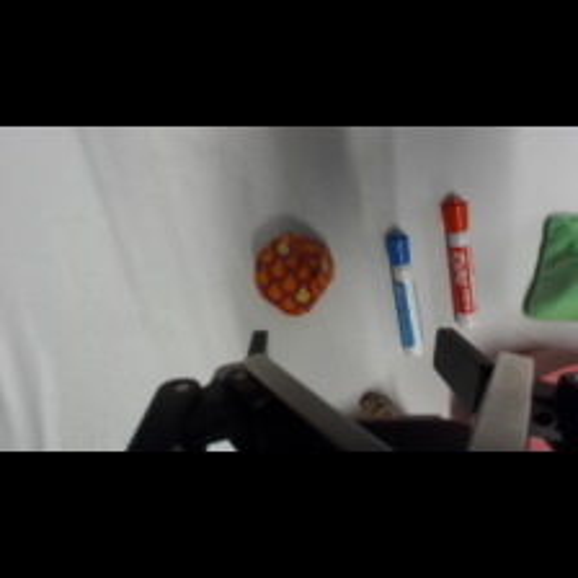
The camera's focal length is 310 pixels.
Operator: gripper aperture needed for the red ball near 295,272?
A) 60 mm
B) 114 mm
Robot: A
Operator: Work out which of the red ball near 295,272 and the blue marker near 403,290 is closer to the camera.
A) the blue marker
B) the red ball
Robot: B
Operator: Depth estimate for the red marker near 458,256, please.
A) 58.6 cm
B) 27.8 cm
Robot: B
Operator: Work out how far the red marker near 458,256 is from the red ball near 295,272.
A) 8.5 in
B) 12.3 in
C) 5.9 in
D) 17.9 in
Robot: C
